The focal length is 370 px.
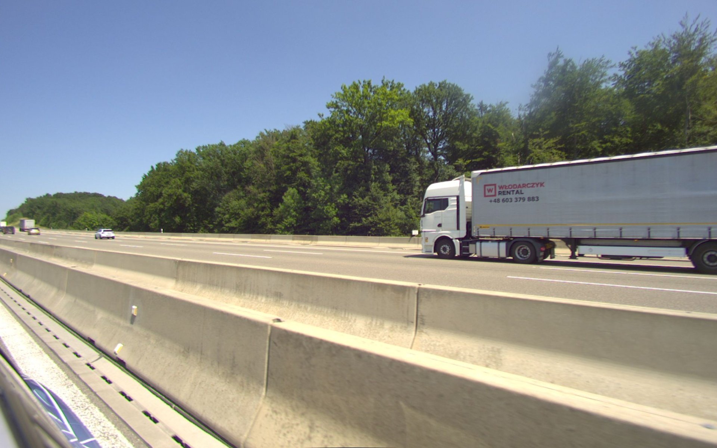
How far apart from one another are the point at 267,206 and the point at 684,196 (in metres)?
64.0

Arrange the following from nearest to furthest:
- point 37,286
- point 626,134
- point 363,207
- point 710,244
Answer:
point 37,286
point 710,244
point 363,207
point 626,134

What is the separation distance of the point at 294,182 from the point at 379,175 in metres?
17.7

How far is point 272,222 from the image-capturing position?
6973 cm

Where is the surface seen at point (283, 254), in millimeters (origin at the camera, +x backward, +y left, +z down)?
(-22641, 4201, 1874)

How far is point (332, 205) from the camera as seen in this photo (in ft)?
192

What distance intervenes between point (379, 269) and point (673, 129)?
66230mm

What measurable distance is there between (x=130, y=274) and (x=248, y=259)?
9375mm

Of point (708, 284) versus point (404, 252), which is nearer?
point (708, 284)

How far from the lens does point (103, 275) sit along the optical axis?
10687 mm

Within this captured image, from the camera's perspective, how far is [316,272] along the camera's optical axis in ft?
41.9

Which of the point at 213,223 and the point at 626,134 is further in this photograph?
the point at 213,223

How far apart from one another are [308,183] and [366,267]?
5891 cm

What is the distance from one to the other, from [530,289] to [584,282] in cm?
256

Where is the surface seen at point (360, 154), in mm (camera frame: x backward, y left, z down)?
(-56794, -1149, -10110)

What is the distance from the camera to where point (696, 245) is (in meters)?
12.4

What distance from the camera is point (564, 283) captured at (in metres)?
9.97

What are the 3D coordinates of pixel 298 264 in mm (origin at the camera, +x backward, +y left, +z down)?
(-15952, 2320, 1737)

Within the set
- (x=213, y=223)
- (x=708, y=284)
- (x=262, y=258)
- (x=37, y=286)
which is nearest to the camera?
(x=37, y=286)

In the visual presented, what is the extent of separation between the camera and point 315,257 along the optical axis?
20537 millimetres

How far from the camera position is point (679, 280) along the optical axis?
1073 centimetres

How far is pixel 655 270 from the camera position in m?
13.3
